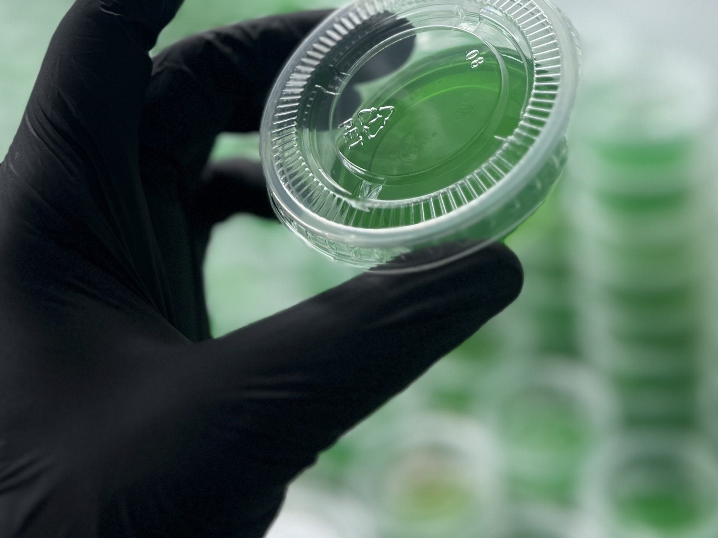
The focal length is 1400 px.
In the comparison between the point at (303, 109) and the point at (422, 301), the closer to the camera is the point at (422, 301).
Going straight from the point at (422, 301) to the transparent plastic lid @ (420, 119) covers 44 millimetres.
From the lens, the point at (122, 369) is about 271 millimetres away.
In camera coordinates, the transparent plastic lid @ (420, 119) has a depth of 299 millimetres.
The camera depth at the point at (479, 158) is 279 millimetres.
